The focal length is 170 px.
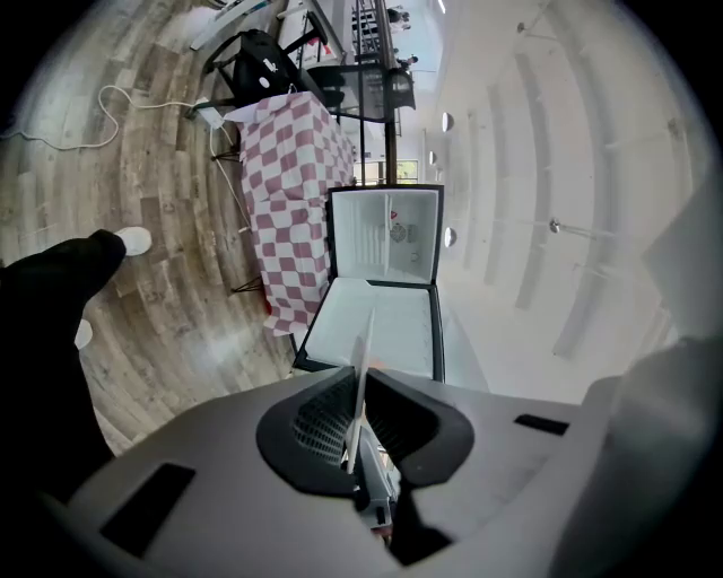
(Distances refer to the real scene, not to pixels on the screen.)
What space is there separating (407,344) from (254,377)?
1374mm

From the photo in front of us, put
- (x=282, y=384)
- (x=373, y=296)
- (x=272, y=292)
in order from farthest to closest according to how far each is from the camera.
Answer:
1. (x=272, y=292)
2. (x=373, y=296)
3. (x=282, y=384)

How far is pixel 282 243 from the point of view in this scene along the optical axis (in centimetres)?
66.5

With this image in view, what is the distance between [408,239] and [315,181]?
51.3cm

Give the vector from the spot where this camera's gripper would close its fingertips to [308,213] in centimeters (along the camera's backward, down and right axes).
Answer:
(-48.6, -32.9, -20.2)

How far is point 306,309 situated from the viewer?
2.534 feet

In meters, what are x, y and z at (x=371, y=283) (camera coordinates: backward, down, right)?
(-0.692, -0.013, 0.042)

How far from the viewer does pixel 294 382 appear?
8.1 centimetres

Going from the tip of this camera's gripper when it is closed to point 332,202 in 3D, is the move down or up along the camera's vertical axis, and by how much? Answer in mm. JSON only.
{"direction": "up", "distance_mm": 403}

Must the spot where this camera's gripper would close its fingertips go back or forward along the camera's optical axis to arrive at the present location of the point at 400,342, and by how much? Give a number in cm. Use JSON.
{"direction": "forward", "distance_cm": 40.6}

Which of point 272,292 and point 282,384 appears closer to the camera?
point 282,384

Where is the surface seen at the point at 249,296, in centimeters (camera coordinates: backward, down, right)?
(-114.6, 6.9, -83.8)

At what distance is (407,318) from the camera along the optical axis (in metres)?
0.574

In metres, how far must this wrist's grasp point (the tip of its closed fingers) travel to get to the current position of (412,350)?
0.434

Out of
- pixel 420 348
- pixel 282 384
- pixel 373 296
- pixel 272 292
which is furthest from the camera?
pixel 272 292

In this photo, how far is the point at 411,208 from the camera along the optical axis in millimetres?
770

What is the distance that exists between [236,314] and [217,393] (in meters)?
0.572

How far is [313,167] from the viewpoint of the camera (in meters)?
0.548

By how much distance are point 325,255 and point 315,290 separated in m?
0.161

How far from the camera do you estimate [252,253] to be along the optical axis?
1.139 metres

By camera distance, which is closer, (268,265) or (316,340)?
(316,340)

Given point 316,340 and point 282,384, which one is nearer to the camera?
point 282,384

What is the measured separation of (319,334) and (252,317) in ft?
3.195

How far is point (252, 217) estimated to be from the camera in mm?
654

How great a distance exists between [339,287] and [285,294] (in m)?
0.288

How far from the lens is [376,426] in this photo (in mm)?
89

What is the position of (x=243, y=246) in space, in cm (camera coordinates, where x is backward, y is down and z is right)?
(-105.1, -28.8, -83.0)
